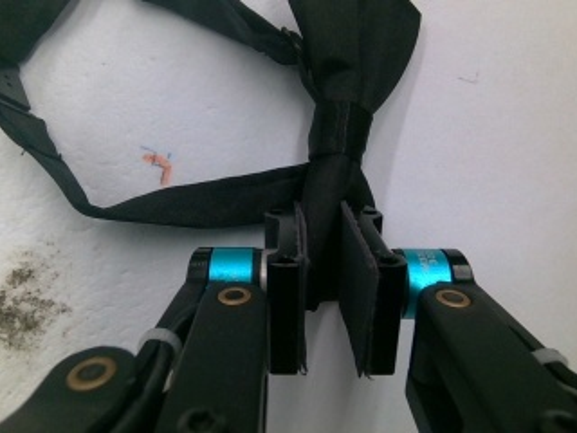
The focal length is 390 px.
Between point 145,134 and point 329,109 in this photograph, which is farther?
point 145,134

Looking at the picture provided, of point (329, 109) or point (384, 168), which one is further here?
point (384, 168)

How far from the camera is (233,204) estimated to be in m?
0.101

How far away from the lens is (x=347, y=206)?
0.094m

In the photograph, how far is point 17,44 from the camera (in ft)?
0.365

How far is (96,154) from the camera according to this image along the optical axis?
0.116 meters

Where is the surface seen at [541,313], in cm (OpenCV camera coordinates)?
(7.7, 2.9, 12.0)

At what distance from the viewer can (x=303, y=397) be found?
110 mm

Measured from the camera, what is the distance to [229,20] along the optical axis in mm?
119

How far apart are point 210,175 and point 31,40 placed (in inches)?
2.63

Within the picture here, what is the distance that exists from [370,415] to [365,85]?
0.295 ft

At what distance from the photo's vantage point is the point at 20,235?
0.365ft

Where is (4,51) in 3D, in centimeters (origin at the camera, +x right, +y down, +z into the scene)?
(-8.1, -4.7, 10.9)

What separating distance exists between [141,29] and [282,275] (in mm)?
98

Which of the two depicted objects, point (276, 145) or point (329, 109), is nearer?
point (329, 109)

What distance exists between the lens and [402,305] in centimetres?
7.6

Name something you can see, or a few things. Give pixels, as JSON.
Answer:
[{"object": "black bow tie", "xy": [339, 143]}]

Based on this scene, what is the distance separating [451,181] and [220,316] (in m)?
0.090
